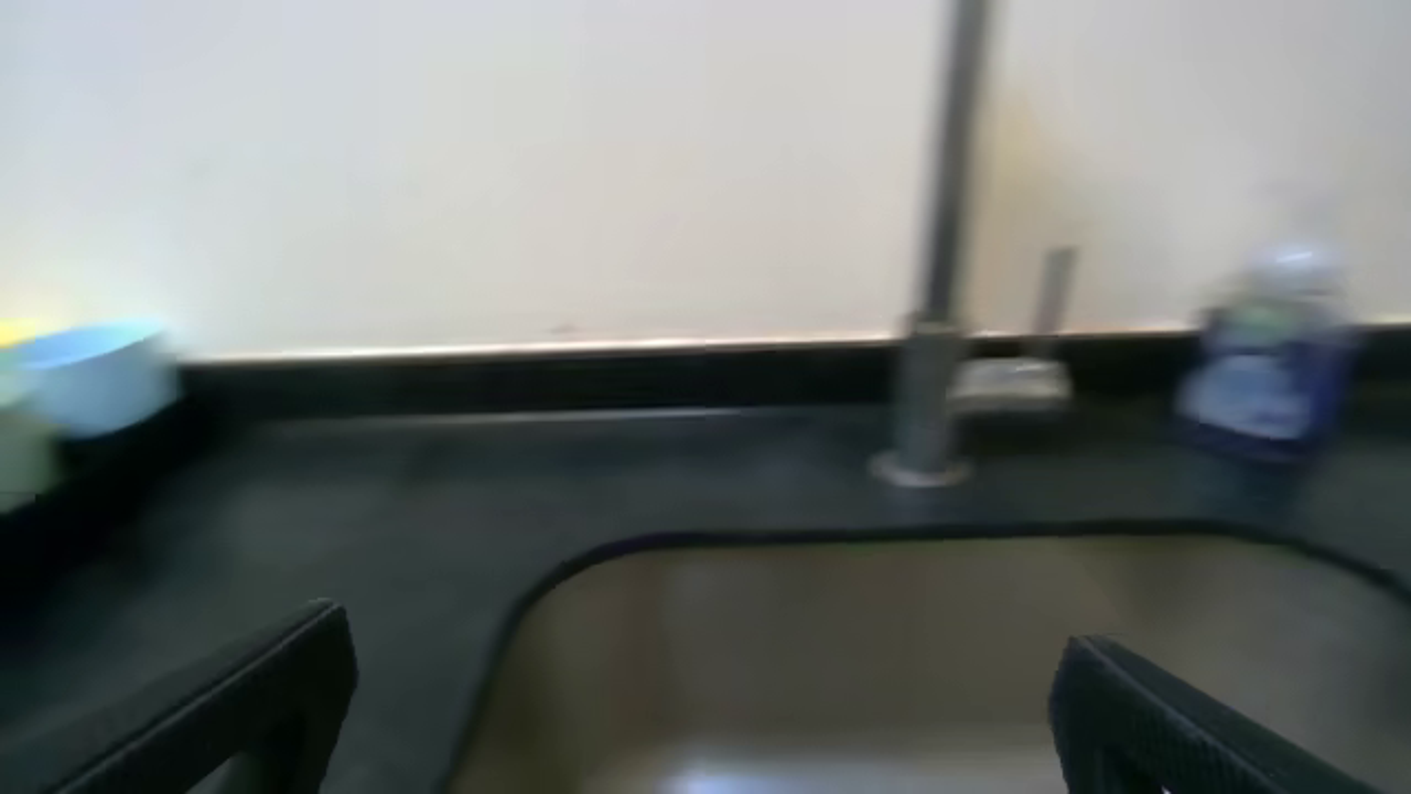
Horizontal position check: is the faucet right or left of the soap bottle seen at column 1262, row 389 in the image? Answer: left
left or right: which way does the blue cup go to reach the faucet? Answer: right
